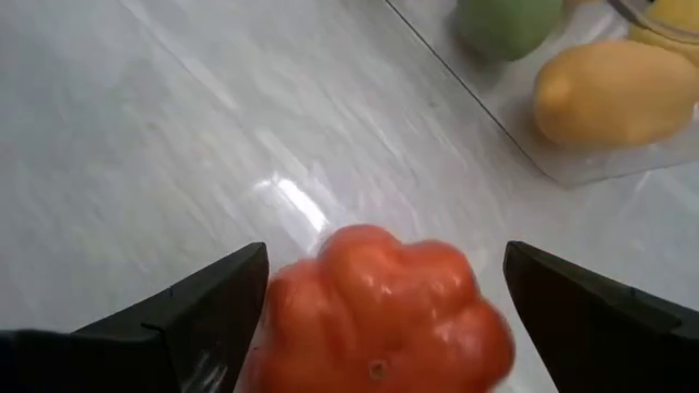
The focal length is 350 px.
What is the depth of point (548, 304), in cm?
8.5
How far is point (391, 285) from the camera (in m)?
0.096
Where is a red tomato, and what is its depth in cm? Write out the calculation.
Position in the image: (384, 325)
Edges: (267, 308), (493, 308)
Size in the image = 493 - 267 = 226 px
Actual size: about 6.4 cm
Distance from the camera = focal length * actual size / size in the image = 350 * 6.4 / 226 = 9.9 cm
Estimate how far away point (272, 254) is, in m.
0.159
